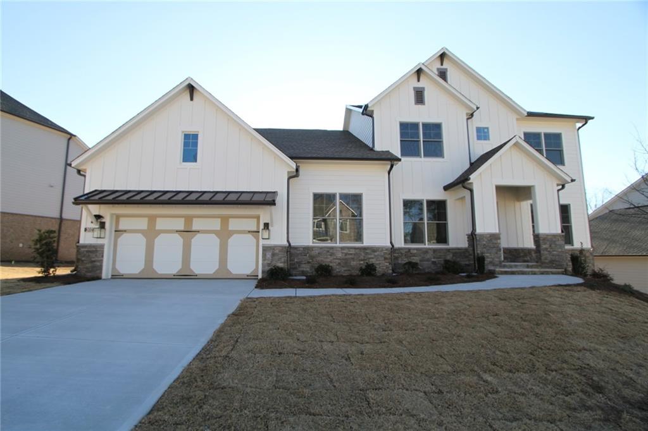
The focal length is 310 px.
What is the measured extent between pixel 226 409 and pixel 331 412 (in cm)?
99

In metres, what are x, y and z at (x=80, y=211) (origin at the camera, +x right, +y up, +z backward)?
(-18.54, 0.31, -23.56)

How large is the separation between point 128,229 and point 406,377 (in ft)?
36.2

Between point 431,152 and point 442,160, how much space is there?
57cm

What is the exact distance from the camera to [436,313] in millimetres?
6203

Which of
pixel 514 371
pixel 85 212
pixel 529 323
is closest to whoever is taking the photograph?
pixel 514 371

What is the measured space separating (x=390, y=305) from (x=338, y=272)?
16.0ft

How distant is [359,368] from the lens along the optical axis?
389 cm

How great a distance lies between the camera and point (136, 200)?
32.5 ft

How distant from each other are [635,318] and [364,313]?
560 centimetres

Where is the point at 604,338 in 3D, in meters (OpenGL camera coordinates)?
(4.80, -2.10, -5.30)

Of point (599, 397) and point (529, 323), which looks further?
point (529, 323)

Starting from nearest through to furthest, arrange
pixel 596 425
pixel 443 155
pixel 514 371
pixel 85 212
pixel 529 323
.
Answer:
1. pixel 596 425
2. pixel 514 371
3. pixel 529 323
4. pixel 85 212
5. pixel 443 155

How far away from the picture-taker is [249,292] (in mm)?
8422

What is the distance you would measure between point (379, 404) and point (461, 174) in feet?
38.4

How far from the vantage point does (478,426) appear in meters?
2.87

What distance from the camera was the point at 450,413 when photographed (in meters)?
3.05

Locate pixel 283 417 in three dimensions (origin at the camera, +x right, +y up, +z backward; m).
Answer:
(-0.37, -1.86, -2.85)

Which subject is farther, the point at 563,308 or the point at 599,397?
the point at 563,308

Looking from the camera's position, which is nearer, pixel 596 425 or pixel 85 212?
pixel 596 425

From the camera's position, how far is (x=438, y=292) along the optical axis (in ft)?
26.7

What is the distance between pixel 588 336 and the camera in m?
5.30

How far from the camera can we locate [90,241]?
1093 centimetres
